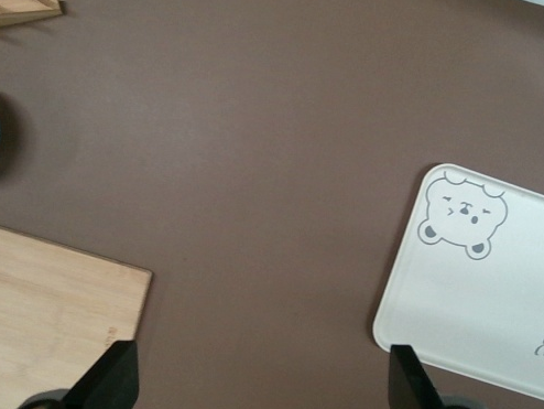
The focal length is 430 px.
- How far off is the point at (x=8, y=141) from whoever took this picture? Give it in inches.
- 22.8 in
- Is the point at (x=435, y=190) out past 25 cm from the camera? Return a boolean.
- true
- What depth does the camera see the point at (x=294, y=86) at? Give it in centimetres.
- 56.7 cm
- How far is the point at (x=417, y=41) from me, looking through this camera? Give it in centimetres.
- 56.0 cm
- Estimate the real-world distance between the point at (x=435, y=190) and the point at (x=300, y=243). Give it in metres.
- 0.196 m
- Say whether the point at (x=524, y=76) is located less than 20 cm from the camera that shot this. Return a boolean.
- false
